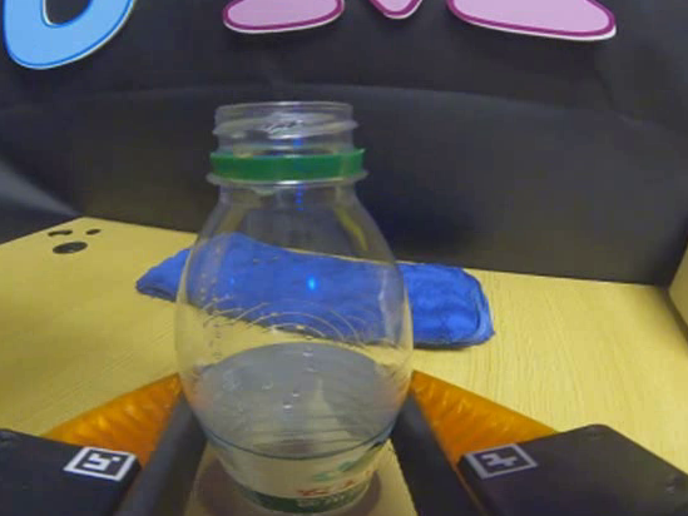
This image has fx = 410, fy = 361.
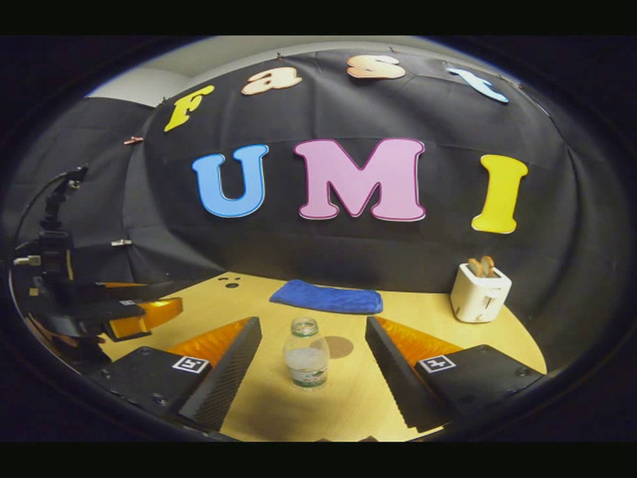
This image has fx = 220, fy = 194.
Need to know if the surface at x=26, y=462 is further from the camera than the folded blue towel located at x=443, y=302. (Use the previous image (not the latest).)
no

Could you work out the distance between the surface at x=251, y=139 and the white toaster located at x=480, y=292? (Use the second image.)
93.0 cm

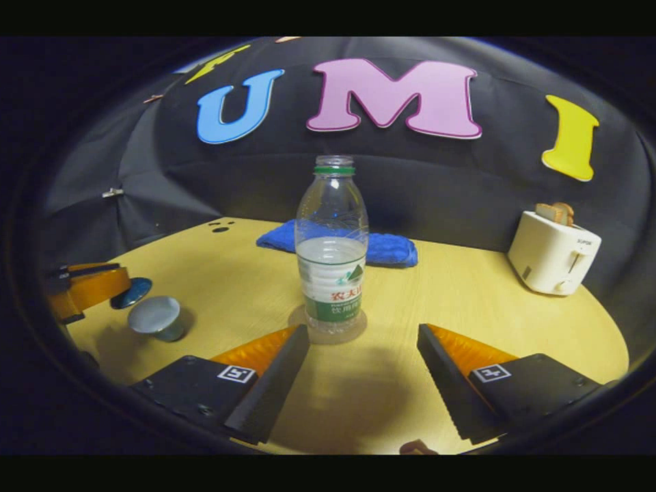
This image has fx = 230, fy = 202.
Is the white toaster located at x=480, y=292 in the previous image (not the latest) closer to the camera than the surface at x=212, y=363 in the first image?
no

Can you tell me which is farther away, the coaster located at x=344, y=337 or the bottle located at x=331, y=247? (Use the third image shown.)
the coaster

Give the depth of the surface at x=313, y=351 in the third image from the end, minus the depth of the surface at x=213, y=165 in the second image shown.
-65.7 cm

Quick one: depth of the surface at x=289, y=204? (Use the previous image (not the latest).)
74.4 cm

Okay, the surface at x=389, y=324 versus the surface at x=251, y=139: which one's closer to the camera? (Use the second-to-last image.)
the surface at x=389, y=324

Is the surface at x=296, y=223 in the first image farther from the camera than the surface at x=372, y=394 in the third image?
no

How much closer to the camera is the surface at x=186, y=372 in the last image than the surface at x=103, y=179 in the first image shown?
43.0 cm

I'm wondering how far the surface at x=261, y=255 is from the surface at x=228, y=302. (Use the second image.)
24.3 cm

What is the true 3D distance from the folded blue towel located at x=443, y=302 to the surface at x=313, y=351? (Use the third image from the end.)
22.7 cm

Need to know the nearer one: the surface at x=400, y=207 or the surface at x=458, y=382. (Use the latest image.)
the surface at x=458, y=382

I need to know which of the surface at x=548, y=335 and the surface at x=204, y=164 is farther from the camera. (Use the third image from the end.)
the surface at x=204, y=164

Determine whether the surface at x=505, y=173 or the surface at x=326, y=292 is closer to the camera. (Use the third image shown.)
the surface at x=326, y=292

